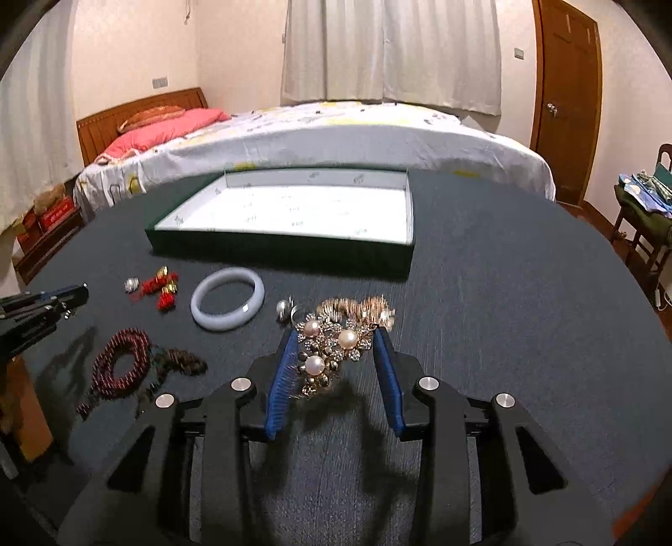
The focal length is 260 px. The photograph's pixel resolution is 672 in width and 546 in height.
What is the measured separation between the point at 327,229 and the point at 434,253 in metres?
0.12

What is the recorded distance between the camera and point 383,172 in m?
0.37

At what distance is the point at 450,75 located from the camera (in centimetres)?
130.7

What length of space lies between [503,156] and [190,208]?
2.236ft

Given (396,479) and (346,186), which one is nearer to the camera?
(396,479)

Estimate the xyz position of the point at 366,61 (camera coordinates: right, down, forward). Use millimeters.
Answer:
(214, -1486, 1387)

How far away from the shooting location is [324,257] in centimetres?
23.3

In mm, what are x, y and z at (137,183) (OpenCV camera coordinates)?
(-769, -337, 742)

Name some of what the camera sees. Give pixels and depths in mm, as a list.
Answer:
- gold pearl brooch (334, 347): 126 mm

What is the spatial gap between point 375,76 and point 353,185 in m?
1.65

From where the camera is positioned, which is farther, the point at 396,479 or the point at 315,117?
the point at 315,117

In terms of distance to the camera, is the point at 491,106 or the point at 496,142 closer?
the point at 496,142

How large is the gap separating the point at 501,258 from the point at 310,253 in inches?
8.21

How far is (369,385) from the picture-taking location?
0.494 feet

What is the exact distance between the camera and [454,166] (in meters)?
0.54

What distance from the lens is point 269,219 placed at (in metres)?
0.32

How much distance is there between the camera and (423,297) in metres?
0.21

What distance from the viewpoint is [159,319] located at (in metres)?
0.20
